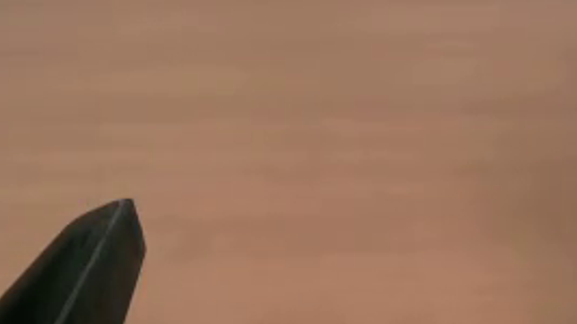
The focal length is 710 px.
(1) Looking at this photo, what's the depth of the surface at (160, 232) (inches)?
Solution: 17.5
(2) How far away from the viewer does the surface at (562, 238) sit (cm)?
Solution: 41.3
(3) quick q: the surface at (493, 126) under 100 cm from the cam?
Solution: yes
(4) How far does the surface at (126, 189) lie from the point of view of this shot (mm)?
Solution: 482
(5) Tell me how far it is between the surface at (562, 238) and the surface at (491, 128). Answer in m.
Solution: 0.122
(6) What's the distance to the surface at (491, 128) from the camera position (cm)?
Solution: 51.0
